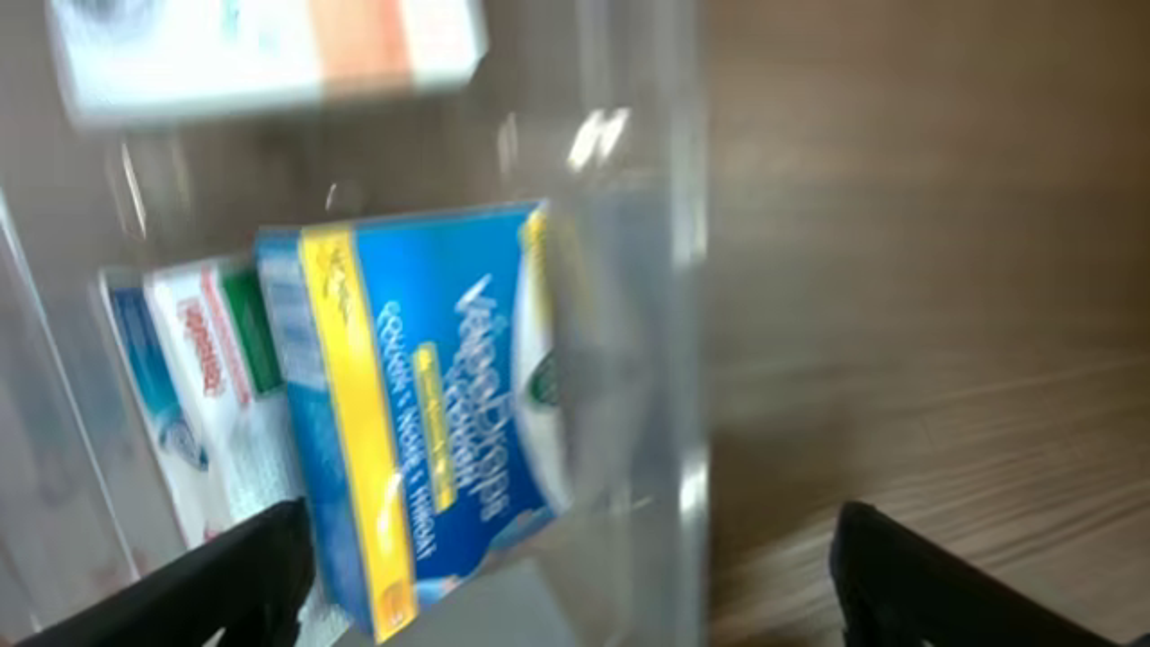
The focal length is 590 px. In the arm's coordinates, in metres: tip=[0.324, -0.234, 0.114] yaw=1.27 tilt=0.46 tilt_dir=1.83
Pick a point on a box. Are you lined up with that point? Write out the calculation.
Box: at (408, 304)
Spot straight below the gripper: (469, 390)
Gap right in the image ≈ -0.016 m
Gap up in the image ≈ 0.027 m
Image right, in the arm's axes = (cos(yaw), sin(yaw)) = (cos(1.27), sin(1.27)) = (0.296, 0.955)
Image up, in the arm's axes = (-sin(yaw), cos(yaw)) = (-0.955, 0.296)
Move = gap right · image right + gap up · image up = -0.016 · (0.296, 0.955) + 0.027 · (-0.955, 0.296) = (-0.031, -0.007) m
Goal = tip + move = (0.324, -0.234) + (-0.031, -0.007) = (0.293, -0.241) m
Distance to move = √((-0.031)² + (-0.007)²) = 0.032 m
Lined up (within 0.02 m)? 0.032 ≥ 0.02, so no
